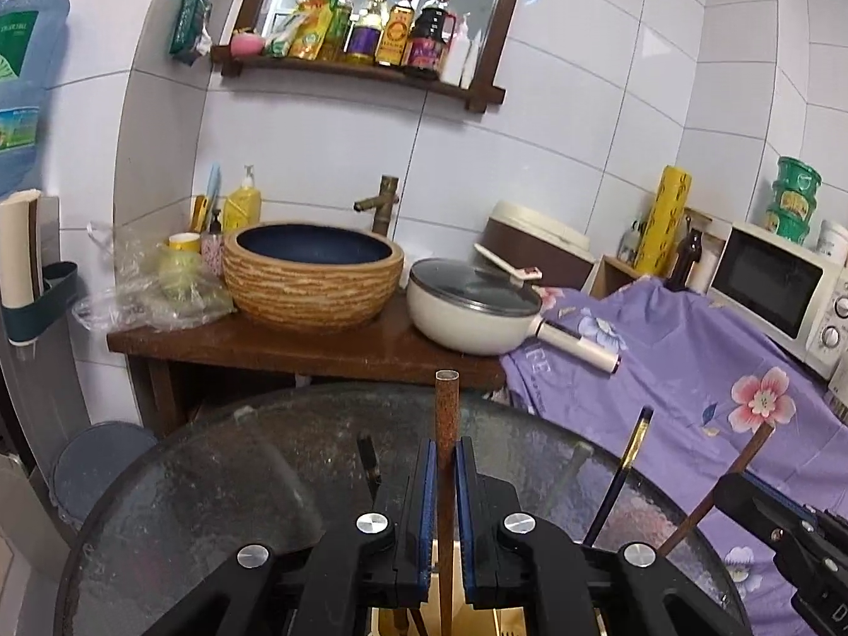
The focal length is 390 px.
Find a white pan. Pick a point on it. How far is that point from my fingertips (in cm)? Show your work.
Where the fingertips would meet: pixel (447, 449), depth ≈ 13.1 cm
White pan: pixel (474, 310), depth ≈ 69.4 cm
Forward = object depth − fingertip depth = 69.4 − 13.1 = 56.3 cm
Right of the fingertips ≈ 4.9 cm
Down from the fingertips ≈ -10.4 cm
Total distance = √(forward² + right² + down²) = √(56.3² + 4.9² + (-10.4)²) = 57.5 cm
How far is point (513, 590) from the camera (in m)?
0.06
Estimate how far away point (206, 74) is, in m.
0.65
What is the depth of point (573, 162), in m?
1.03
